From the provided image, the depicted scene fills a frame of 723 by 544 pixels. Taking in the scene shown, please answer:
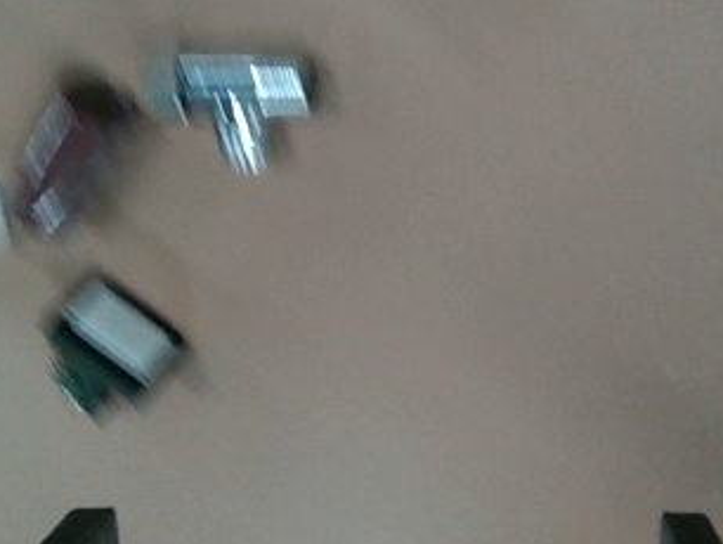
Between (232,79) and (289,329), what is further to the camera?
(289,329)

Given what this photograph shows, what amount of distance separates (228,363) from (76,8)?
0.507 ft

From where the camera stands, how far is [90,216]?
38.2 centimetres

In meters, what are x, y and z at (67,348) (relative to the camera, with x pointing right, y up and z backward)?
(-0.116, -0.030, -0.379)

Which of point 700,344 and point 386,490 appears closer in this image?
point 700,344

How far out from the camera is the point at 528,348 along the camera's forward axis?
0.344 m

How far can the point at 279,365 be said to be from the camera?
15.30 inches

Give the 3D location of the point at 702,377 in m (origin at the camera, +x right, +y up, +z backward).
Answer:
(0.124, -0.038, -0.325)

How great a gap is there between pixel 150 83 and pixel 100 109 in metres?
0.020

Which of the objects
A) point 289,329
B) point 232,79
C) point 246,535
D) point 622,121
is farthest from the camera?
point 246,535

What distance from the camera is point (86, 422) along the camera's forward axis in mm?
446

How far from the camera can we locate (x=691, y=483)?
35.0cm

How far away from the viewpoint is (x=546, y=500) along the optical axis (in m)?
0.378

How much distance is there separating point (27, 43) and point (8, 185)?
2.59 inches

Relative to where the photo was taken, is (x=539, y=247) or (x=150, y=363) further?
(x=150, y=363)

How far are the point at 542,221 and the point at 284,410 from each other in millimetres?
149

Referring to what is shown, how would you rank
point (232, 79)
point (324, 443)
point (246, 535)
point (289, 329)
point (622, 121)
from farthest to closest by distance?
point (246, 535)
point (324, 443)
point (289, 329)
point (232, 79)
point (622, 121)

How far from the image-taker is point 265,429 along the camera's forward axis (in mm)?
410

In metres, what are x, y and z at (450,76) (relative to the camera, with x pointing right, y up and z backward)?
(0.030, 0.065, -0.301)

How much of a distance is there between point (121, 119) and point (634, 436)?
225 millimetres

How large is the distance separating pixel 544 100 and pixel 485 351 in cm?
10.4

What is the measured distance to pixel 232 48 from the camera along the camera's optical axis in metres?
0.323

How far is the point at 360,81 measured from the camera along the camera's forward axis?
313 millimetres
